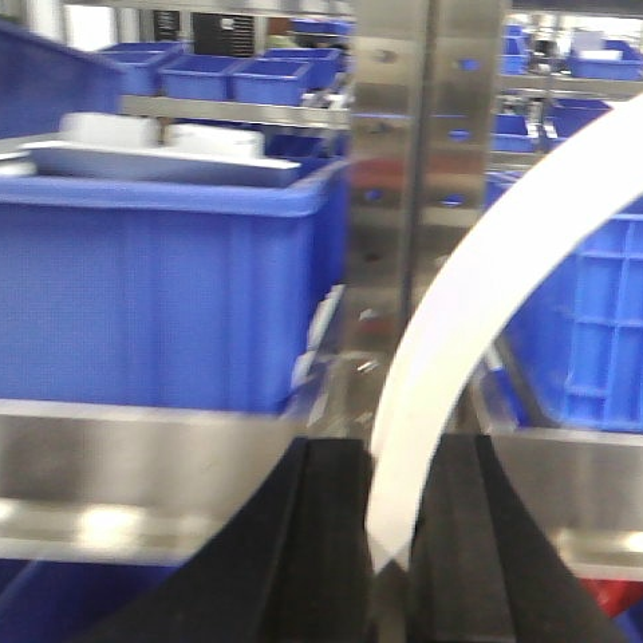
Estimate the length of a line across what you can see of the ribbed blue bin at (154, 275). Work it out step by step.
Physical size: about 15.1 cm
Endpoints: (154, 184), (154, 405)
Size in pixels = 405 - 184 = 221 px
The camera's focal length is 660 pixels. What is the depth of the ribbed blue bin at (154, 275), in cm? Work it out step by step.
Distance = focal length * physical size / size in pixels = 660 * 15.1 / 221 = 45.1 cm
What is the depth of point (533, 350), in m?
0.536
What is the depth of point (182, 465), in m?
0.438
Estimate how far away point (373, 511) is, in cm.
9.3
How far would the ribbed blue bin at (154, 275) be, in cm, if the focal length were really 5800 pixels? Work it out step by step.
Distance = focal length * physical size / size in pixels = 5800 * 15.1 / 221 = 396.3 cm
